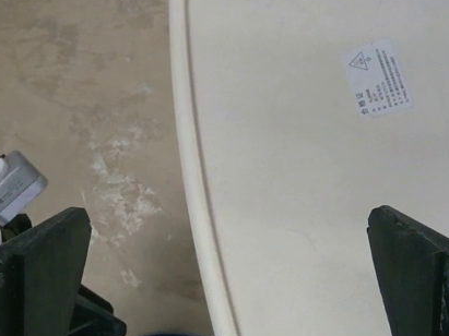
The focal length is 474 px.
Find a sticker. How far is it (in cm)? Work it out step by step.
Location: (376, 77)
Edge pixels: (350, 88), (400, 71)
Size in pixels = sqrt((400 - 350)**2 + (88 - 71)**2) = 53 px
True size ~ 3.1 cm
Distance = focal length * true size / size in pixels = 474 * 3.1 / 53 = 27.7 cm
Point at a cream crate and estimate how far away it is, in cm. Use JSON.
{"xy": [416, 170], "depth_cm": 26.4}
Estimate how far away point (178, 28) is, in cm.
32.7
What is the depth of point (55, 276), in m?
0.120
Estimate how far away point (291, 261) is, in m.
0.267
